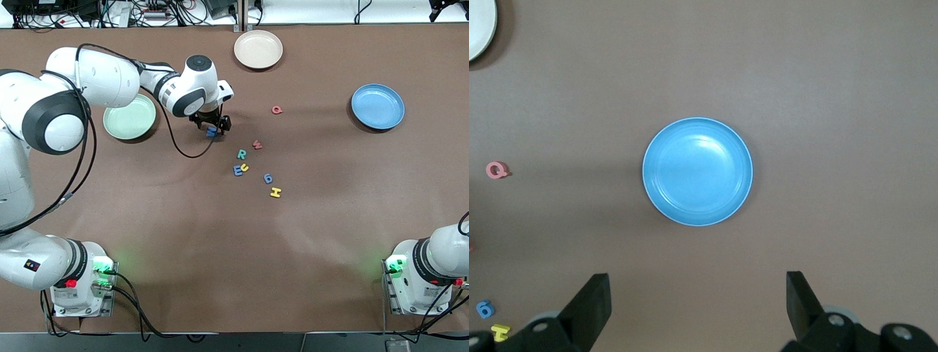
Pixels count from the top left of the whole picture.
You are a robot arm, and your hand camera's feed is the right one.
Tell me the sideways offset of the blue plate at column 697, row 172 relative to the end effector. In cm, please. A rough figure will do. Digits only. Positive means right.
-2
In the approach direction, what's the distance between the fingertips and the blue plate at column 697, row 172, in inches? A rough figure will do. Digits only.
15
